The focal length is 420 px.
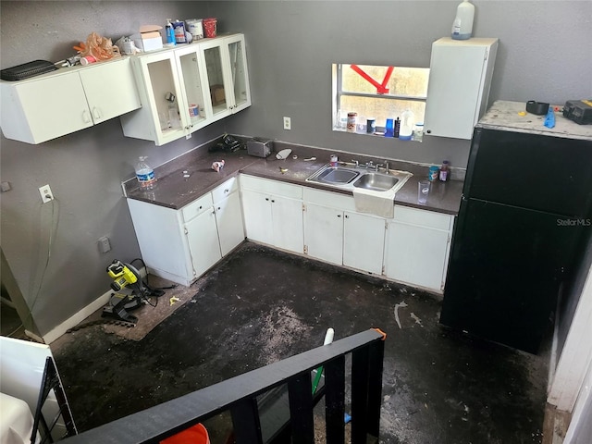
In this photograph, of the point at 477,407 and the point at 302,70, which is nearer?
the point at 477,407

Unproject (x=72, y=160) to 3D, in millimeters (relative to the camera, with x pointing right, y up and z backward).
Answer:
(-1555, 428, -2957)

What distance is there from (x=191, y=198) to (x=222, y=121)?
1.26 meters

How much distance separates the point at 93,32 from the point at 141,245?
167 cm

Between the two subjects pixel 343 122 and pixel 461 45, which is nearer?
pixel 461 45

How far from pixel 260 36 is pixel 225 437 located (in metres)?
3.09

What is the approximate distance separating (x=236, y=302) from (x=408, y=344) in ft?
4.43

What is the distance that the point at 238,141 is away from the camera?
4238 mm

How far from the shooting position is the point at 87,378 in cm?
278

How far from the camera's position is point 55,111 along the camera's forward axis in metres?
2.51

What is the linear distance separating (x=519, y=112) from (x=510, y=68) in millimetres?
483

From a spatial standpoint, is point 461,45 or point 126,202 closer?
point 461,45

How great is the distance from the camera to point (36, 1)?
2533mm

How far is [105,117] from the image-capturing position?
2.82 meters

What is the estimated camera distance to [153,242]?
3.54 meters

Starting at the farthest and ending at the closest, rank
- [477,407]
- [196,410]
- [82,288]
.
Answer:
[82,288], [477,407], [196,410]

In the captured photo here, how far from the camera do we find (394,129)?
348 centimetres

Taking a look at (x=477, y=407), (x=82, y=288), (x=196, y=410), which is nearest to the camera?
(x=196, y=410)

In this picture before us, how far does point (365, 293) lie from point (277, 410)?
2.20 meters

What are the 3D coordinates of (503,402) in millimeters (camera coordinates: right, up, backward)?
(1222, -1064, -2500)

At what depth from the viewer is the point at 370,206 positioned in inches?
129

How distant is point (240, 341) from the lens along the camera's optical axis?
119 inches

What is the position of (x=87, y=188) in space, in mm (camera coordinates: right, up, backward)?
(-1521, 246, -3098)
